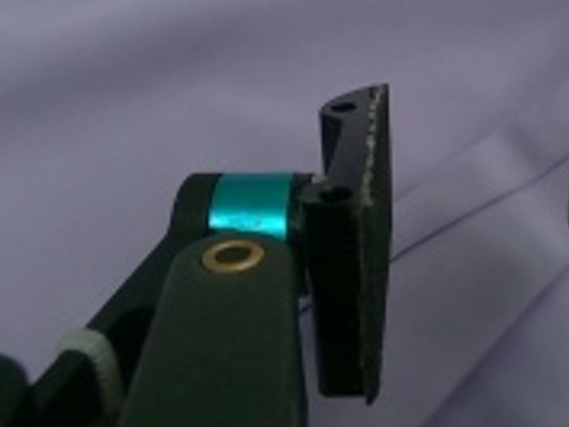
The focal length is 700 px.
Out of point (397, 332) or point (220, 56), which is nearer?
point (397, 332)

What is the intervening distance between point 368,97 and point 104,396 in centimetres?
5.5

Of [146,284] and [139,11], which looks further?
[139,11]

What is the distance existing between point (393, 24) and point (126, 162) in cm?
6.3

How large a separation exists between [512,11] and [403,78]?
3.1cm

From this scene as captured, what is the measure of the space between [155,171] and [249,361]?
0.09m

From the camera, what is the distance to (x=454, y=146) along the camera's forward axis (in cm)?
13.5

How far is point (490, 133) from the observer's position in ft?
0.44

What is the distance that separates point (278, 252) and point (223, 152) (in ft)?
0.22

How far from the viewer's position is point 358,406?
116 mm

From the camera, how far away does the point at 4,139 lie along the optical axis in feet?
0.50

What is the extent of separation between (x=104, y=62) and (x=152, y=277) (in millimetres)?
89

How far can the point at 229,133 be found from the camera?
145 mm

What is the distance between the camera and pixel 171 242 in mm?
87

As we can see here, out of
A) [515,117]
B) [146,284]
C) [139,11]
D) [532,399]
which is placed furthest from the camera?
[139,11]

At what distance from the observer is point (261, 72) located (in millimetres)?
151

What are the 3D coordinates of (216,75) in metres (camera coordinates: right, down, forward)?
(-0.014, -0.029, 0.153)

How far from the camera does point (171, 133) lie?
0.15 metres

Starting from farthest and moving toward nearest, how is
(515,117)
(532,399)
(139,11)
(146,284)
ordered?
(139,11), (515,117), (532,399), (146,284)

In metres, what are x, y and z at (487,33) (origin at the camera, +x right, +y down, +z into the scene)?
(0.044, -0.039, 0.147)

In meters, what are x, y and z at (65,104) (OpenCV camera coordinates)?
(-0.044, -0.023, 0.155)

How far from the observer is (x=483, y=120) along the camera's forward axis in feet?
0.45

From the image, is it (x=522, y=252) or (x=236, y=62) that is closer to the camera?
(x=522, y=252)
